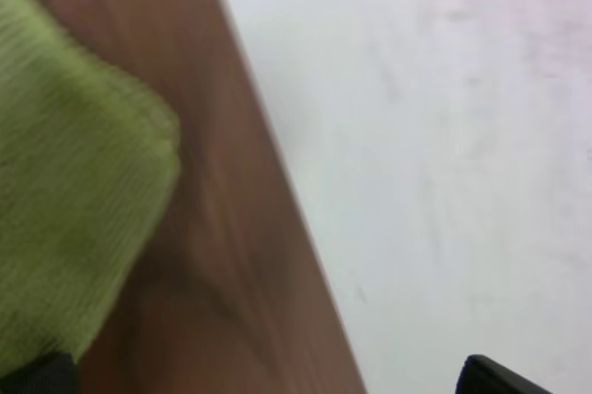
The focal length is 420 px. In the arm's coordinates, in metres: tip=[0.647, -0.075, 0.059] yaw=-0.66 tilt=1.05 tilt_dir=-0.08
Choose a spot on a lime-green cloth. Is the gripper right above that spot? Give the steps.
Lime-green cloth: at (13, 141)
Going straight down, the gripper lands at: (93, 336)
Offset right in the picture ≈ -0.026 m
Offset up in the picture ≈ 0.057 m
Picture right, in the arm's axes = (cos(yaw), sin(yaw)) = (cos(-0.66), sin(-0.66)) = (0.790, -0.613)
Picture up, in the arm's axes = (-sin(yaw), cos(yaw)) = (0.613, 0.790)
Move = offset right * picture right + offset up * picture up = -0.026 * (0.790, -0.613) + 0.057 * (0.613, 0.790) = (0.014, 0.061) m
Target = tip + move = (0.647, -0.075) + (0.014, 0.061) = (0.661, -0.014) m
Length of the move = sqrt(0.014^2 + 0.061^2) = 0.063 m
Lined up (within 0.02 m)? 0.063 >= 0.02, so no
